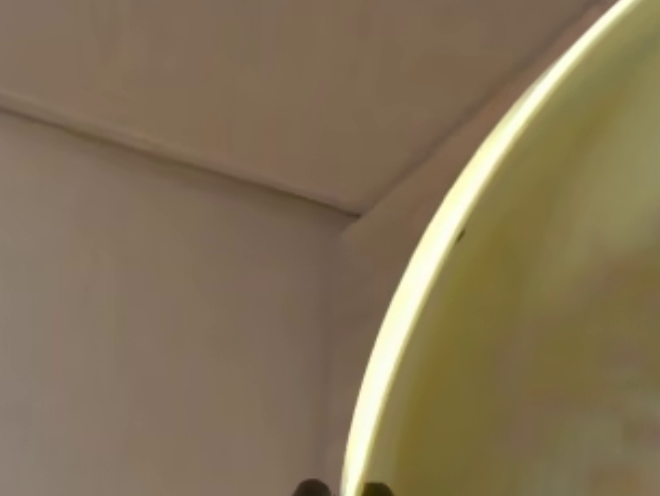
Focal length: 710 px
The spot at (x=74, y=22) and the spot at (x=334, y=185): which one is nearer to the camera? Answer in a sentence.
The nearer one is the spot at (x=74, y=22).
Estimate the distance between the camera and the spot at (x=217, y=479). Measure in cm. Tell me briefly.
Maybe 78.1 centimeters.
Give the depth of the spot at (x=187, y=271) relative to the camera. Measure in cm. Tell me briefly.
Roughly 85.1 centimeters.
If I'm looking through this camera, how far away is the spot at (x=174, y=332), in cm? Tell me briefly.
Looks like 81.8 centimeters.
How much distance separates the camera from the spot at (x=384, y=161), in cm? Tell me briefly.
Roughly 81.0 centimeters.
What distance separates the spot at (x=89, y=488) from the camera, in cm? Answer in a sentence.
I'd say 71.9 centimeters.
